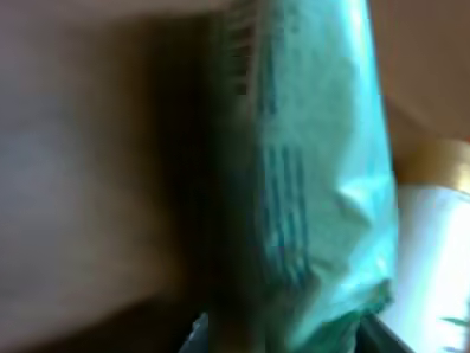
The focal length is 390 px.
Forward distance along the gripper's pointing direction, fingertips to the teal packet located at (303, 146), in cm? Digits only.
0.7
